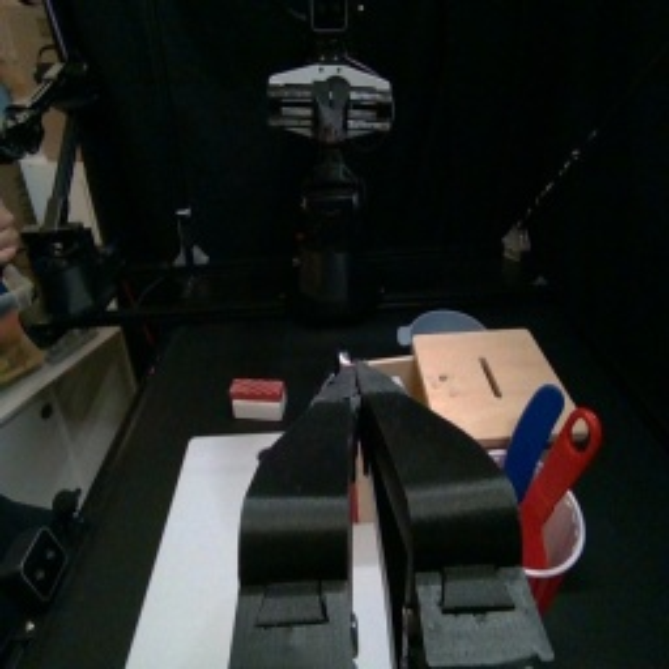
pixel column 578, row 233 depth (from camera)	30.8 inches
deeper object, pixel column 97, row 487 vs pixel column 218, row 291	pixel column 218, row 291
camera-to-pixel column 429, row 335 distance	20.9 inches
pixel column 48, row 526 or pixel column 568, row 343 in front	pixel column 48, row 526
pixel column 586, row 401 depth value	24.2 inches
pixel column 586, row 401 ↔ pixel column 578, row 233 distance	11.5 inches
